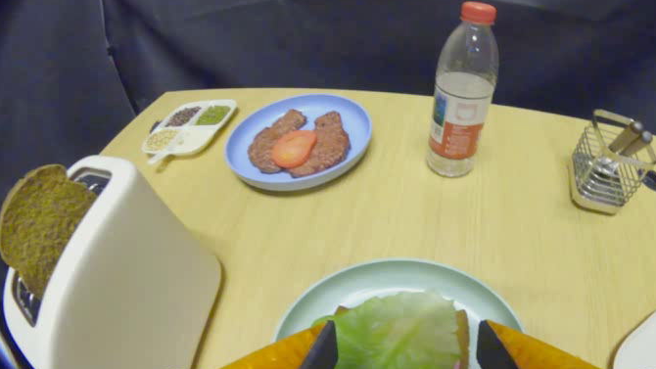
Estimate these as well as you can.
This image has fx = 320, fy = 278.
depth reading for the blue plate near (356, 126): 0.445 m
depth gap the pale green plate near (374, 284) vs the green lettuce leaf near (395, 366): 0.074 m
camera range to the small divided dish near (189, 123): 0.518 m
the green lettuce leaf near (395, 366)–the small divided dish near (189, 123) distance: 0.518 m
